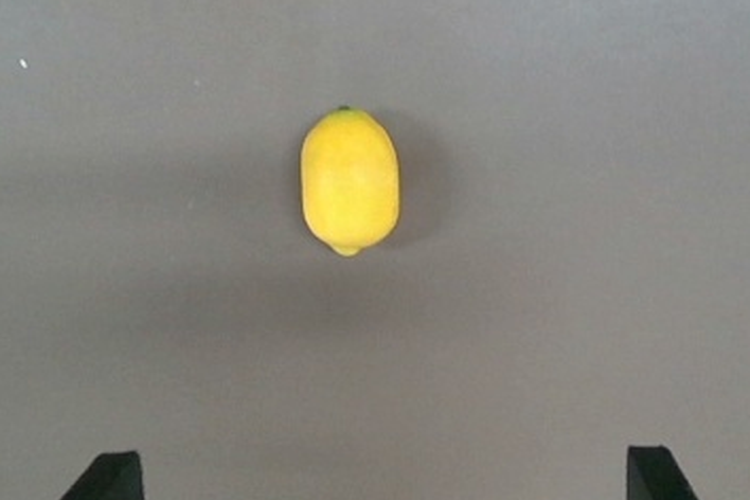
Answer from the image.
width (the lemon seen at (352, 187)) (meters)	0.057
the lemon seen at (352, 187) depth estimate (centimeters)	48.4
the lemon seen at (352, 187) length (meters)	0.089
